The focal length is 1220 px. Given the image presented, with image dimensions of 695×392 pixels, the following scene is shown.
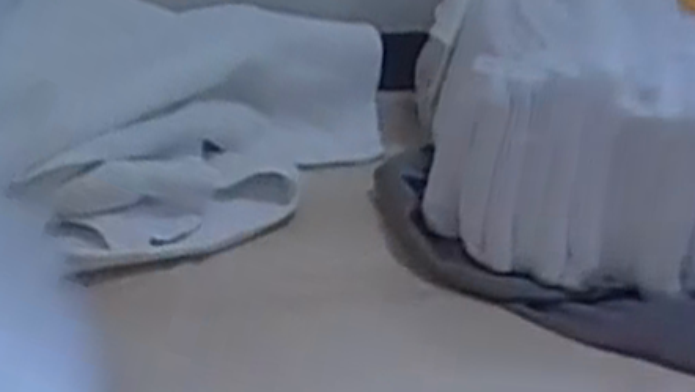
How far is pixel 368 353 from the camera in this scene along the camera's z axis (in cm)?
90.9

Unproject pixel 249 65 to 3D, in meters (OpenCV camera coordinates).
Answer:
(-0.084, -0.112, 1.059)

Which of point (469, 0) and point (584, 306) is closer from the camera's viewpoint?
point (584, 306)

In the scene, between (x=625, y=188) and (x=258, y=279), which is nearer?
(x=625, y=188)

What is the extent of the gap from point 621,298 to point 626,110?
5.93 inches

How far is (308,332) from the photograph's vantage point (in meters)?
0.93

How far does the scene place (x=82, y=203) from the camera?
985 mm

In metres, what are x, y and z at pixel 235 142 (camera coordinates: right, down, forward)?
(-0.100, -0.048, 1.099)

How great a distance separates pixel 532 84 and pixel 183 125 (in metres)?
0.33

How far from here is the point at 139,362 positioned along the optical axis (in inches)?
33.70

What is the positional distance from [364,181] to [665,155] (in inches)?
12.83

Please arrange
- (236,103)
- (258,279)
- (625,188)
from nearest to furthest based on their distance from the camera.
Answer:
(625,188)
(258,279)
(236,103)

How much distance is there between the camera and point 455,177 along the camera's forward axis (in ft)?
3.09

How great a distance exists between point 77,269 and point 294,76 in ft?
0.87

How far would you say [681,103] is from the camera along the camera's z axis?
0.85 m

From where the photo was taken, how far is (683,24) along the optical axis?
917 mm

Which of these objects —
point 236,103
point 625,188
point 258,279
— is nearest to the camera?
point 625,188

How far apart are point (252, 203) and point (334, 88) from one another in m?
0.15

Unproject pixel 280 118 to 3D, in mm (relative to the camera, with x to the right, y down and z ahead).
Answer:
(-60, -70, 1114)

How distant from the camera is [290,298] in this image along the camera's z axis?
97.3 cm

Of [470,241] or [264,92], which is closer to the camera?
[470,241]

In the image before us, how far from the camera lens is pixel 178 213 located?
1.02m

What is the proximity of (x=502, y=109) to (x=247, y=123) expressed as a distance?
29.0 cm
